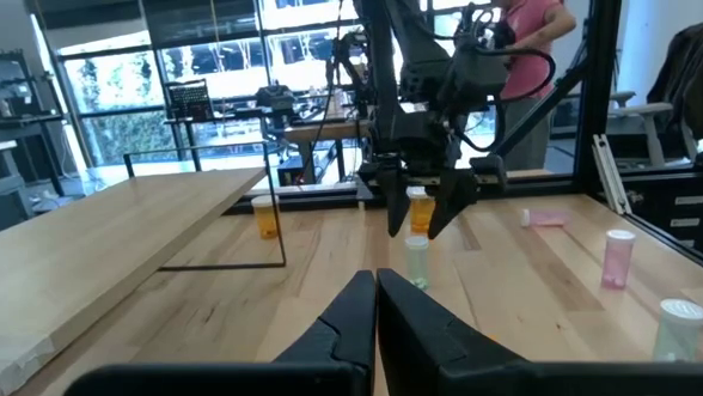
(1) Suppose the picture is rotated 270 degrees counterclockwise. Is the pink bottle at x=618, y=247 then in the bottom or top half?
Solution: Bottom
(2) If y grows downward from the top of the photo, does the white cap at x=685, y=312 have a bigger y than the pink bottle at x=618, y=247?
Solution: Yes
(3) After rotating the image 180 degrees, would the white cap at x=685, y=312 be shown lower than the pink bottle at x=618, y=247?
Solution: No
